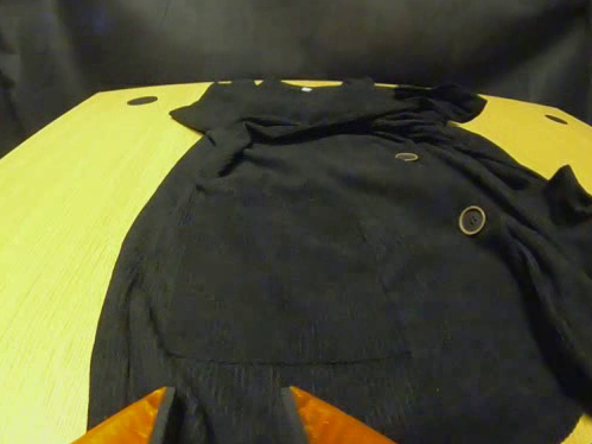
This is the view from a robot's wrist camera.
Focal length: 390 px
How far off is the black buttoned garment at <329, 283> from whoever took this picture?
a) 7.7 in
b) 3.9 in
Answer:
a)
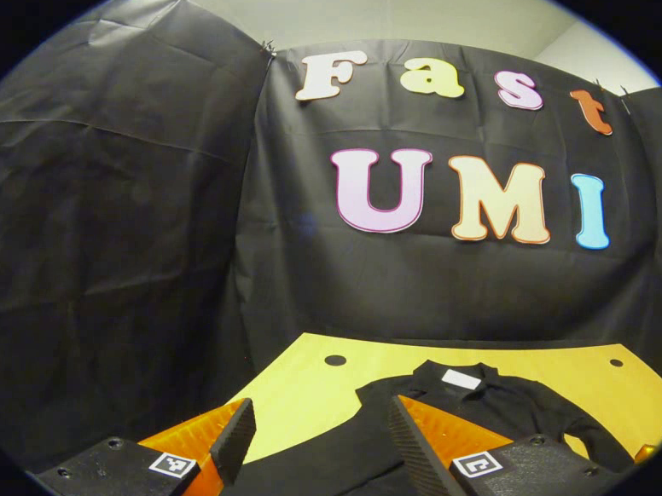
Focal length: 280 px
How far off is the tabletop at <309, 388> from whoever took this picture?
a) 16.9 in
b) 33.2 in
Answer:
a)
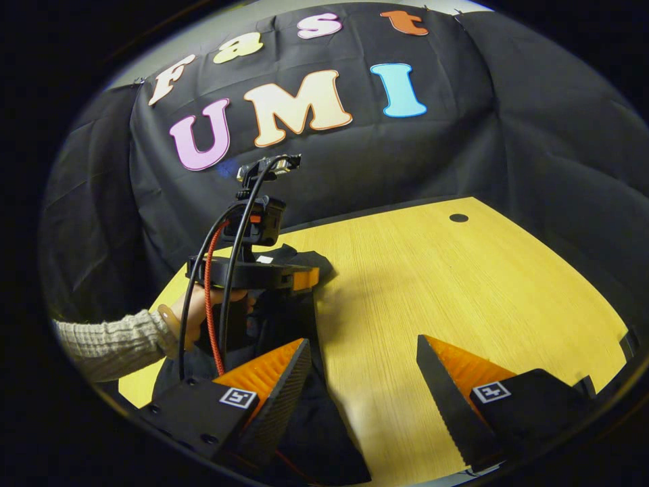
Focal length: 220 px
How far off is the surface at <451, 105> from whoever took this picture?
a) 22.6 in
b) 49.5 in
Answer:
a)
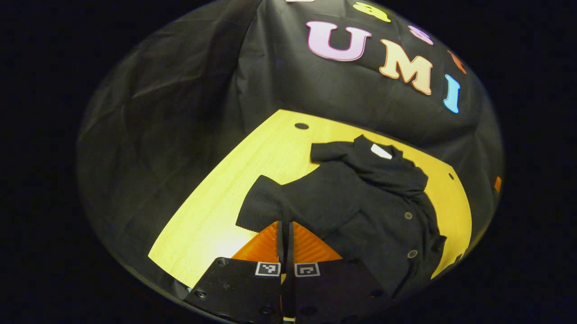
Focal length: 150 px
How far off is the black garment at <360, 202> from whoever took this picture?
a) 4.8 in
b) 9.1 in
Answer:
b)
